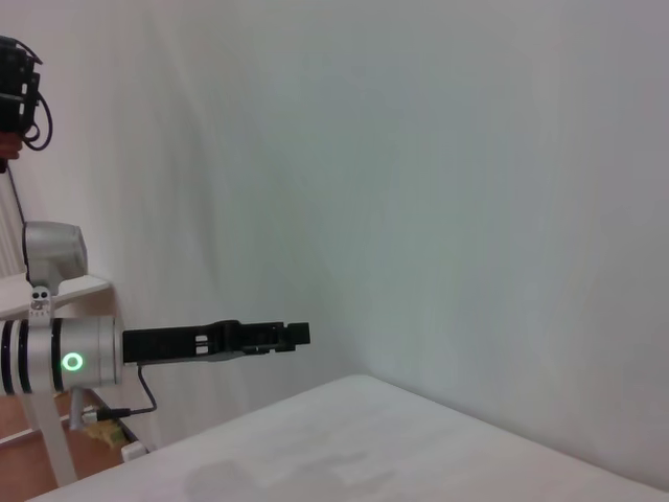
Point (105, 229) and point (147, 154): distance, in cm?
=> 44.2 centimetres
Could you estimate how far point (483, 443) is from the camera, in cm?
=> 64.3 centimetres
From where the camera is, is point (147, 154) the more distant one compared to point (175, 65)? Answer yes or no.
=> yes
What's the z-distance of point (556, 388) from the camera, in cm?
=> 60.2 centimetres
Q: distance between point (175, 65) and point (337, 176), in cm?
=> 45.4 centimetres
